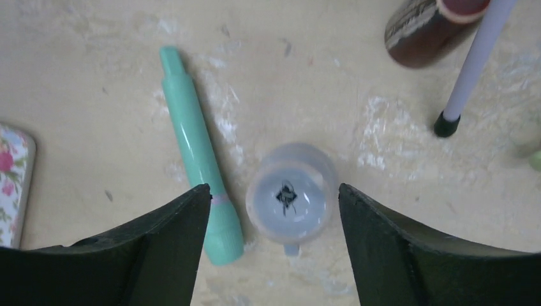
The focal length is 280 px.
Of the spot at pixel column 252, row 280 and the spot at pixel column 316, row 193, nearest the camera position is the spot at pixel column 316, row 193.
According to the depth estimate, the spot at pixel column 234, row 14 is 11.7 inches from the camera.
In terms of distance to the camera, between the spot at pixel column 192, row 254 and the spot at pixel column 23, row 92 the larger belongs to the spot at pixel column 23, row 92.
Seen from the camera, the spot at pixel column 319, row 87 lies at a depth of 11.5 inches.
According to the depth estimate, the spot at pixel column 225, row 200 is 11.2 inches from the camera.
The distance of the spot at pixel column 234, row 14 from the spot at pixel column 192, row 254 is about 10.5 inches.
